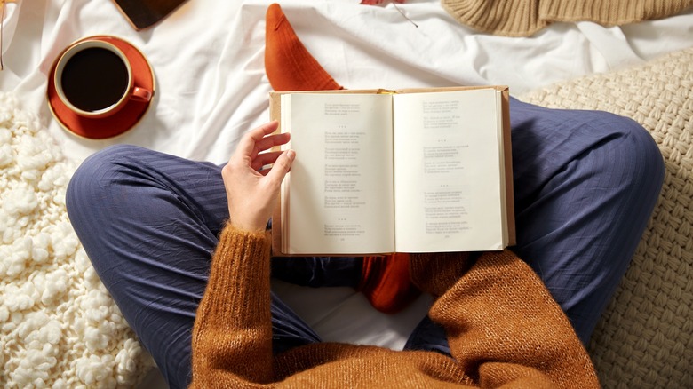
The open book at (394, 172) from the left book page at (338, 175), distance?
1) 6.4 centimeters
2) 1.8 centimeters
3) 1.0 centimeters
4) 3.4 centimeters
1) 6.4 centimeters
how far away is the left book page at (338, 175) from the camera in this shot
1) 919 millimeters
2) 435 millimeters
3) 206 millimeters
1) 919 millimeters
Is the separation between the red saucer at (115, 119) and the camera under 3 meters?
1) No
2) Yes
2) Yes
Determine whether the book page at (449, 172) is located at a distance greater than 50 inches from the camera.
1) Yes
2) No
2) No
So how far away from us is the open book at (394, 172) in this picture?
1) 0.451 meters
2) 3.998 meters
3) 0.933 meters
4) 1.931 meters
3) 0.933 meters
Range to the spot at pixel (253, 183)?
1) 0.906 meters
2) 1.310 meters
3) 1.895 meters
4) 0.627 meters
1) 0.906 meters
